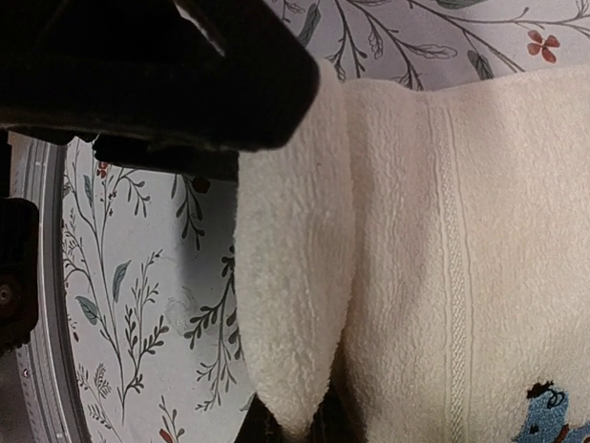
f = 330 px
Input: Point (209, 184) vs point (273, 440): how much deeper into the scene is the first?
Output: With point (273, 440) set to zero depth, point (209, 184) sits at 0.075 m.
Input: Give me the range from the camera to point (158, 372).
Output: The distance between the camera and point (158, 372) comes out to 0.142 m.
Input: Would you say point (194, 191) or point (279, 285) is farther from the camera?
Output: Comparing point (194, 191) with point (279, 285), the object at greater depth is point (194, 191).
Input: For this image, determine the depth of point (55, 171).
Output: Point (55, 171) appears at a camera distance of 0.231 m.
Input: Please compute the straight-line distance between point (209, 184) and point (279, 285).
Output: The actual distance between point (209, 184) and point (279, 285) is close to 0.080 m.
